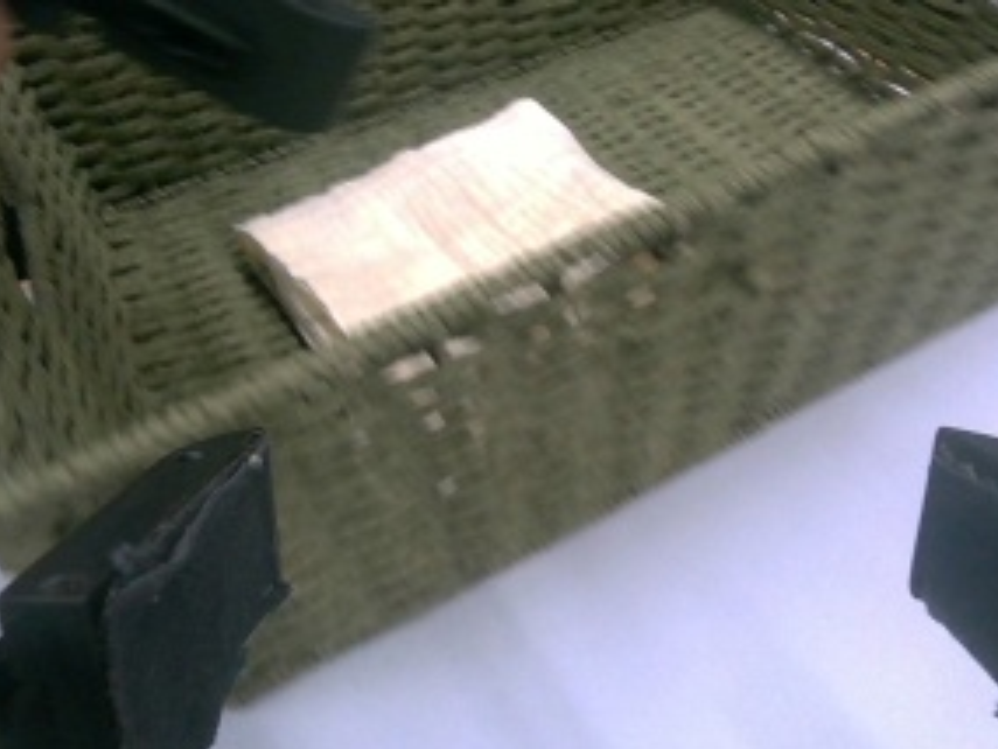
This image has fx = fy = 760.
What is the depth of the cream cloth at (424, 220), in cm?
31.0
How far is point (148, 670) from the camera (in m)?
0.065
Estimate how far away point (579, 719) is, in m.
0.213
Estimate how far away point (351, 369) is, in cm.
14.0
